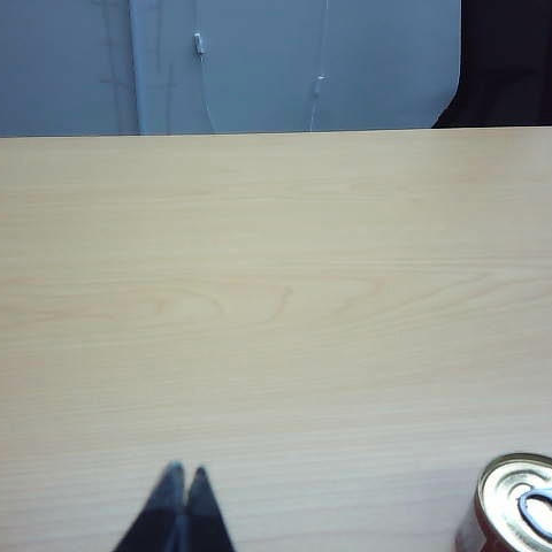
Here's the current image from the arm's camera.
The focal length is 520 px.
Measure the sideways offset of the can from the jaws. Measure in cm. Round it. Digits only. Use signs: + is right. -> +12
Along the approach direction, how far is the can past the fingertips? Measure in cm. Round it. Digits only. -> 7
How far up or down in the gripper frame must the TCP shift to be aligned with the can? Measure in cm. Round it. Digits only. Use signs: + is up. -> -10
